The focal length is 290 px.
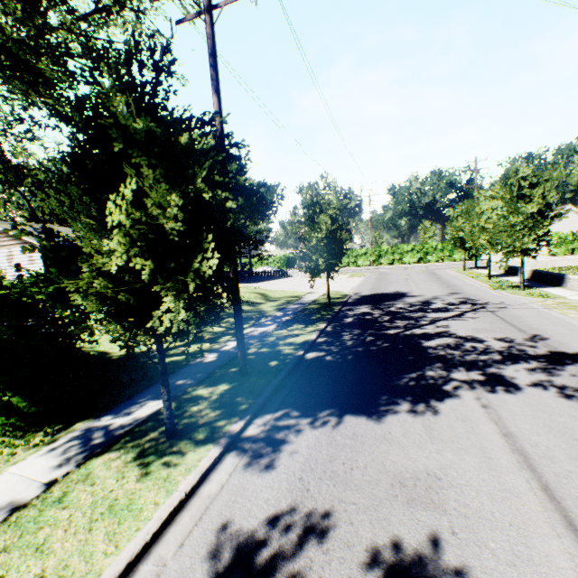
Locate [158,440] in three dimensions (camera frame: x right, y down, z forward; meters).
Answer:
(-2.35, 2.73, 5.21)

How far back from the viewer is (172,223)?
12.7ft

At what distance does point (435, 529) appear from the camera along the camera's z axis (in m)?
3.31

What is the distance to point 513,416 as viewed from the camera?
5.26 m

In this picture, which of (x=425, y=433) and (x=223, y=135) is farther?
(x=223, y=135)

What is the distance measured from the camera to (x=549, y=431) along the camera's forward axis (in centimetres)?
480

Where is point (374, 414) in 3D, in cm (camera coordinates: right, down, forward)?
(169, 247, 571)

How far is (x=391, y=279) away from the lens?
28.4m

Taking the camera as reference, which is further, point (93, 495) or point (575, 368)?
point (575, 368)

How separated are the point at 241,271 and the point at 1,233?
20.1m

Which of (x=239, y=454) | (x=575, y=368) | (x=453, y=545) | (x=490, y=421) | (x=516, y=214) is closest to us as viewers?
(x=453, y=545)

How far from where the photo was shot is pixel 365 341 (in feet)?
33.3

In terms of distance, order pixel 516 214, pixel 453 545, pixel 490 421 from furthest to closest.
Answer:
pixel 516 214 > pixel 490 421 > pixel 453 545

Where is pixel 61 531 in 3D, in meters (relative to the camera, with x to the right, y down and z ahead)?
(-2.78, 2.96, 3.53)

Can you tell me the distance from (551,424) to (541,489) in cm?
180

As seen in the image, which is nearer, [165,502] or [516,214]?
[165,502]

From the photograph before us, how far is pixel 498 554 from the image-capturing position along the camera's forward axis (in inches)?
118

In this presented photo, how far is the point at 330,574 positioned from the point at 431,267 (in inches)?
1598

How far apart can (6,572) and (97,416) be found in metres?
3.31

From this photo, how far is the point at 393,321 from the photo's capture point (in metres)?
12.5

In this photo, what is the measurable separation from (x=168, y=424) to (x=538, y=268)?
113ft

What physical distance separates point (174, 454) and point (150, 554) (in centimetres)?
156

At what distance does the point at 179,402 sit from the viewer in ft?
21.5
